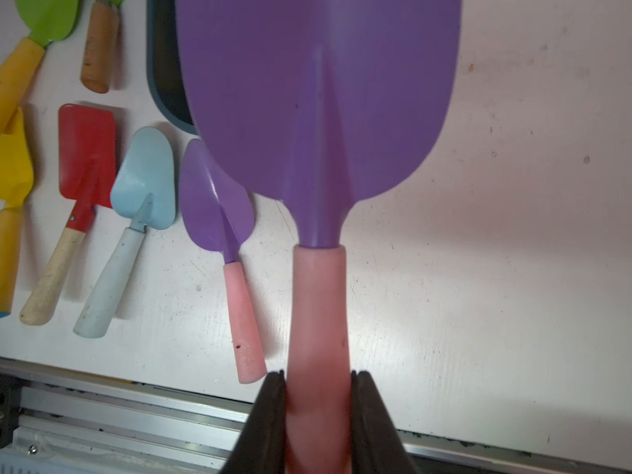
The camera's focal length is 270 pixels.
Which one is closer to the lens, the surface at column 495, row 212 or the purple-bladed shovel at pixel column 317, row 103, in this image? Reply in plain English. Between the surface at column 495, row 212 and the purple-bladed shovel at pixel column 317, row 103, the one more in the foreground is the purple-bladed shovel at pixel column 317, row 103.
Which would the camera see as farther away: the surface at column 31, row 234 or the surface at column 316, row 263? Reply in plain English. For the surface at column 31, row 234 versus the surface at column 316, row 263, the deeper object is the surface at column 31, row 234.
Camera-to-surface at column 410, row 360 range, in inches? Reply in plain English. The camera is separated from the surface at column 410, row 360 by 9.9 inches.
What's nearer the camera in this picture, the surface at column 397, row 39 or the surface at column 121, row 142? Reply in plain English. When the surface at column 397, row 39 and the surface at column 121, row 142 are compared by distance to the camera, the closer is the surface at column 397, row 39.
I'd like the distance from the camera to the surface at column 219, row 39. In inches, please. Reply in plain English. The surface at column 219, row 39 is at a depth of 2.9 inches.
Calculate the distance from the surface at column 495, row 212 to the surface at column 397, row 39. In inches, please. Reply in plain English. Measured point to point, the surface at column 495, row 212 and the surface at column 397, row 39 are 8.6 inches apart.
